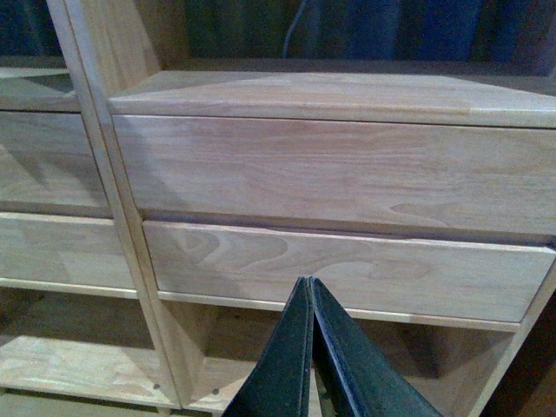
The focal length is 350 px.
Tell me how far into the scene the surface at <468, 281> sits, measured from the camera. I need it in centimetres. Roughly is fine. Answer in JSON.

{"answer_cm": 48}

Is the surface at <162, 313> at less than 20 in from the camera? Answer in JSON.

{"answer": false}

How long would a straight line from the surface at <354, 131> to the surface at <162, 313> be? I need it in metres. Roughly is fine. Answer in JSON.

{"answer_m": 0.46}

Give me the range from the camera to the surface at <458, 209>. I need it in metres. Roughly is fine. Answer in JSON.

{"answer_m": 0.42}

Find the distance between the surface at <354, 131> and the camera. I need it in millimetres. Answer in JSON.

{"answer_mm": 379}

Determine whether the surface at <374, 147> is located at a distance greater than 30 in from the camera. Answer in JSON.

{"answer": false}

